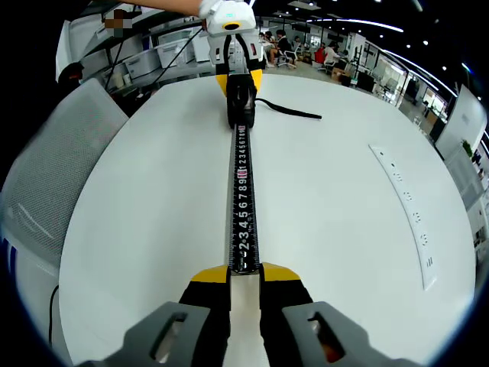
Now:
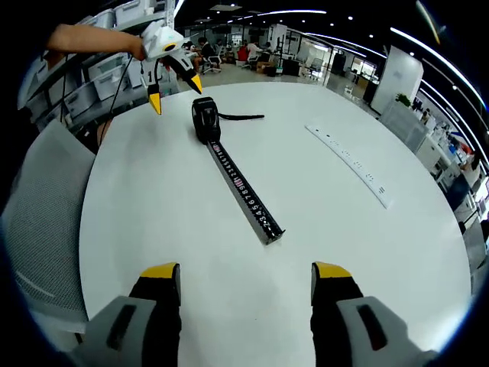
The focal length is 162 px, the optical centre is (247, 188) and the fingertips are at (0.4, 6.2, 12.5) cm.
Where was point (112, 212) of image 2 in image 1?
[117, 180]
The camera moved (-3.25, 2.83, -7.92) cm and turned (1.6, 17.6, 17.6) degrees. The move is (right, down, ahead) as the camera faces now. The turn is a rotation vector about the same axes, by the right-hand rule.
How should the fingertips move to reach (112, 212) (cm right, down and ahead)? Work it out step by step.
Match in image 1: (117, 180)
Lens distortion: too large to triangulate
Depth by eye ≈ 20.3 cm
Right of the camera ≈ -23.1 cm
Down from the camera ≈ 4.2 cm
Offset = (right, down, depth) − fingertips = (-23.1, 4.2, 20.3) − (0.4, 6.2, 12.5) = (-23.5, -2.0, 7.8) cm
Between the fingers? no
